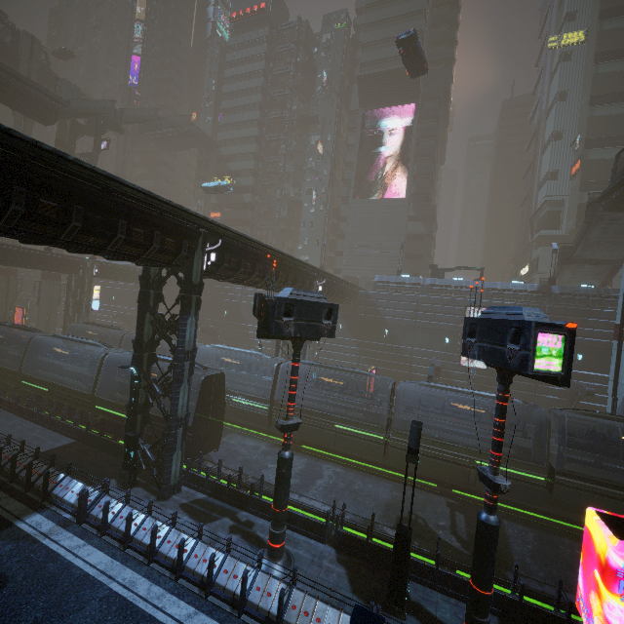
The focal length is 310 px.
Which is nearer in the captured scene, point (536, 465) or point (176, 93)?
point (536, 465)

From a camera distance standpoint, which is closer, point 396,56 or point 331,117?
point 396,56

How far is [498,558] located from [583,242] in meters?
31.1

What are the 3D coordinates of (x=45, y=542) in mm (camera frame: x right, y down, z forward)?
(-9215, 7968, 10781)

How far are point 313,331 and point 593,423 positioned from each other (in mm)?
33694

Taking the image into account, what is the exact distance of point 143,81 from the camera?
6788 centimetres

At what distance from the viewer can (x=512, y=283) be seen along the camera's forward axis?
3288 cm

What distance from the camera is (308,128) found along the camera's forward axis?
57312mm

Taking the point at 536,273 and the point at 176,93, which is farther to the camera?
the point at 176,93

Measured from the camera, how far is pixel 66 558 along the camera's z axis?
10.3 meters

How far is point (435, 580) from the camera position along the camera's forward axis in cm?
1055

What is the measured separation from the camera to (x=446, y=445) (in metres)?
18.0

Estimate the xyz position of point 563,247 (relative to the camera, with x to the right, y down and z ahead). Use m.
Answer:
(26.86, -6.94, 33.38)

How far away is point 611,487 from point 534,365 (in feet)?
46.8

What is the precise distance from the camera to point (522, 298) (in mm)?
32094

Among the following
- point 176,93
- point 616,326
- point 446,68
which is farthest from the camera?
point 176,93

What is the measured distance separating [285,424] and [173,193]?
75174mm

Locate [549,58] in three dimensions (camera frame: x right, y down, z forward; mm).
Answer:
(41495, -44392, 54531)

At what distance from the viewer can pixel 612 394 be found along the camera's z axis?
19.2 metres

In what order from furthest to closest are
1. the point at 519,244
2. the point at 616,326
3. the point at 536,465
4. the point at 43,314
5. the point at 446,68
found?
the point at 519,244, the point at 446,68, the point at 43,314, the point at 616,326, the point at 536,465

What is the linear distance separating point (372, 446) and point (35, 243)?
19068 millimetres

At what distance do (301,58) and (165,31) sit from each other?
120ft

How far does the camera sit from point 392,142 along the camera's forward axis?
66312mm
